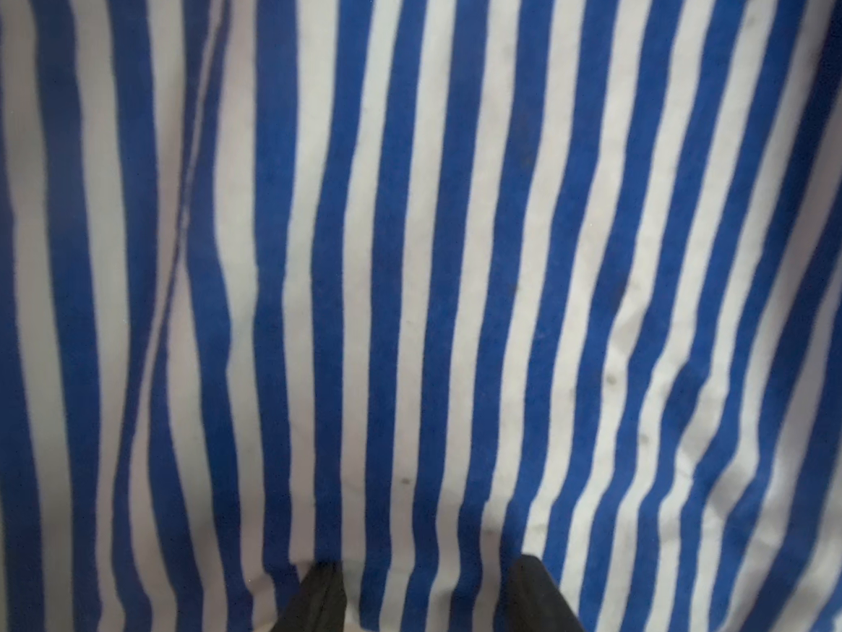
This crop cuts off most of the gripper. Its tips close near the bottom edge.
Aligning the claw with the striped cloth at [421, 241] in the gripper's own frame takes 0.1 centimetres right and 6.4 centimetres up.
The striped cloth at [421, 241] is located 6.5 centimetres from the end effector's fingertips.
